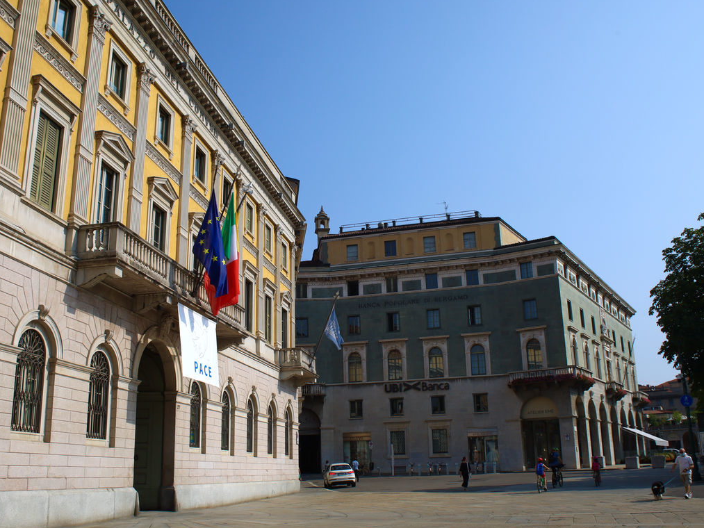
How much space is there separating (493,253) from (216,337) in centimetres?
3925

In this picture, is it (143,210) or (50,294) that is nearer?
(50,294)

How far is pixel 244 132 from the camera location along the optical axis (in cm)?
3008

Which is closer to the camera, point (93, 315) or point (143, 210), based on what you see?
point (93, 315)

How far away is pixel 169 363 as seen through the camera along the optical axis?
2129cm

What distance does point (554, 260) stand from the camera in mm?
56448

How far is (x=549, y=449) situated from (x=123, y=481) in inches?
1705

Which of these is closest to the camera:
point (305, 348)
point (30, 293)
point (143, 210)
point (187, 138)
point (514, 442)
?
point (30, 293)

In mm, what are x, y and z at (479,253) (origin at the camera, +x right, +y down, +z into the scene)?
(11079, -929, 59474)

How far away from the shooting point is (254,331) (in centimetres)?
2978

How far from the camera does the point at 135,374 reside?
18952 mm

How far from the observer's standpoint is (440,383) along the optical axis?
188 ft

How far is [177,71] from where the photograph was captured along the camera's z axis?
2382 cm

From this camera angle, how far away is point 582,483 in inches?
1378

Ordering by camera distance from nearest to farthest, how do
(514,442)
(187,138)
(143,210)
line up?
(143,210), (187,138), (514,442)

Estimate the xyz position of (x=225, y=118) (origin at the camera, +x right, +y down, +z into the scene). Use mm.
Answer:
(-5169, -5941, 27535)

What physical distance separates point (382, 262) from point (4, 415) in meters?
49.3

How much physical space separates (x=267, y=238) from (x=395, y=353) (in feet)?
92.7

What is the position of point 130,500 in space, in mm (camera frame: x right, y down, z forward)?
(-5913, 6312, 17715)

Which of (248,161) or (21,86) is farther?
(248,161)

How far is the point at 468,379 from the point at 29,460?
1821 inches

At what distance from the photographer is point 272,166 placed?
3425 cm

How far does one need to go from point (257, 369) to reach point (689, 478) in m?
16.9
